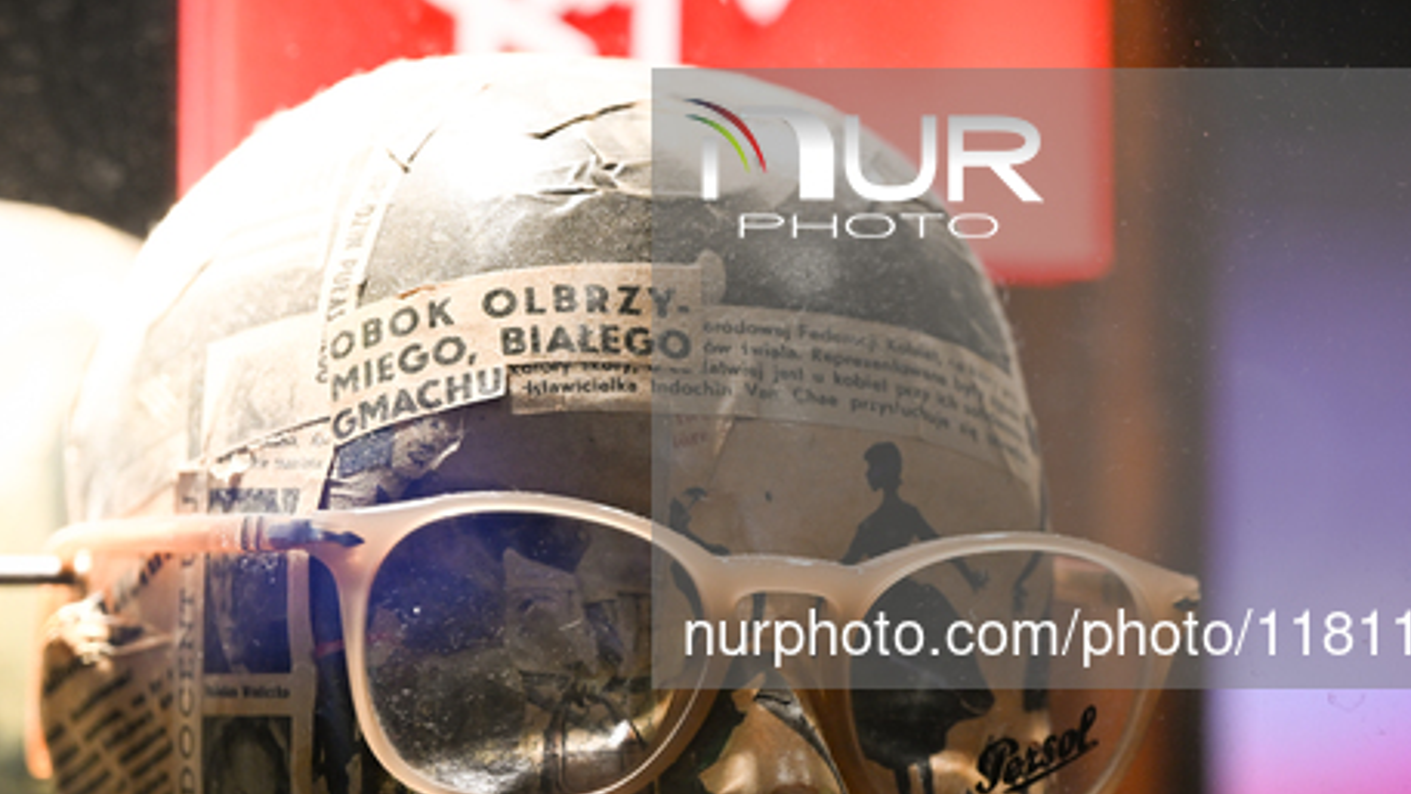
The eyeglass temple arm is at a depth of 40.1 centimeters.
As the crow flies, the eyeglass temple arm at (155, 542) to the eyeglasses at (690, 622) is 9.0 centimeters.
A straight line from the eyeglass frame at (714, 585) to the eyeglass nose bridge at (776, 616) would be 1.2 centimeters long.
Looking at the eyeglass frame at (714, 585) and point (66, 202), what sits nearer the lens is the eyeglass frame at (714, 585).
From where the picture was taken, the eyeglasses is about 37.8 centimeters away.
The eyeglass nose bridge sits 38.2 centimeters from the camera.
